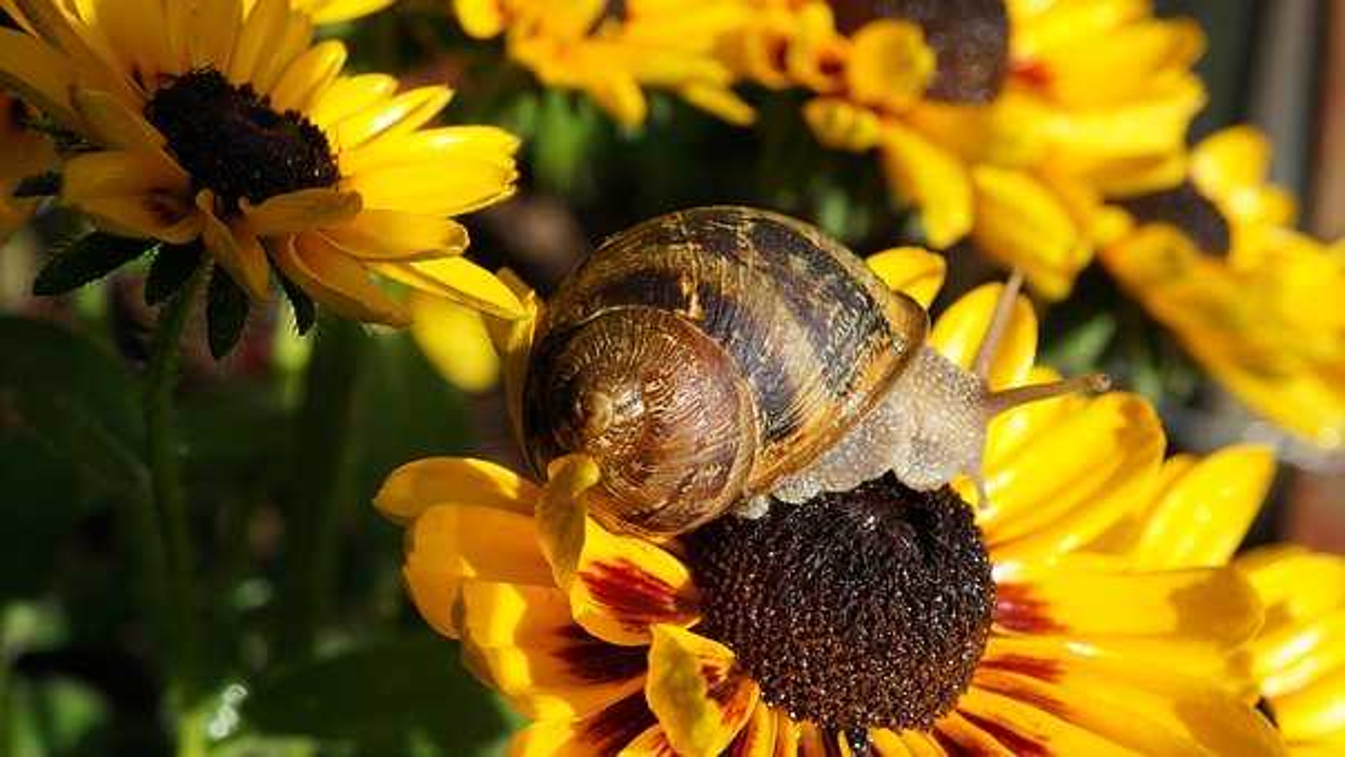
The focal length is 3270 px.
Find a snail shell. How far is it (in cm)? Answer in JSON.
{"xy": [711, 364], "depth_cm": 24.1}
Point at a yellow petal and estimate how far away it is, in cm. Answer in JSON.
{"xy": [1130, 604], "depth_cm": 25.9}
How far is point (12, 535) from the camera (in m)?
0.320
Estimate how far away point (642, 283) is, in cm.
24.2
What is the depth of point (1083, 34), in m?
0.325
